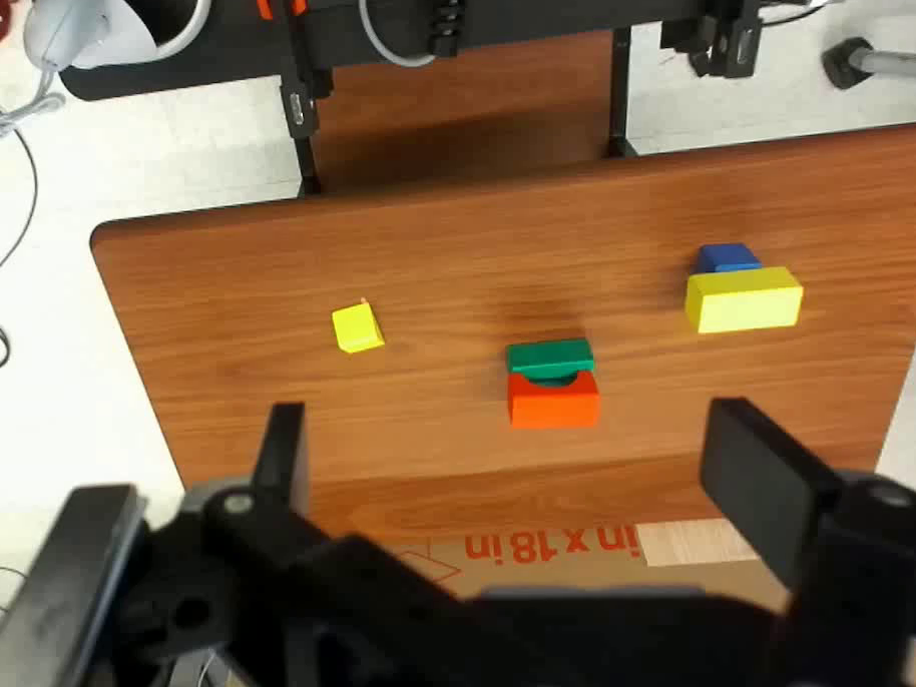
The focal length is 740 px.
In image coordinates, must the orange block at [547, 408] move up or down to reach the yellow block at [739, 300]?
Up
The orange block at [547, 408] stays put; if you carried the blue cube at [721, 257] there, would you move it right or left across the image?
Left
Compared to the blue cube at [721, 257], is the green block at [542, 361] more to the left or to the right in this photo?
Left
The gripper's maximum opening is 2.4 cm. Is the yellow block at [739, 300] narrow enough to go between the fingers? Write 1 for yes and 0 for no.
0
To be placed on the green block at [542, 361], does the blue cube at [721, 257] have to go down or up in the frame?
Down
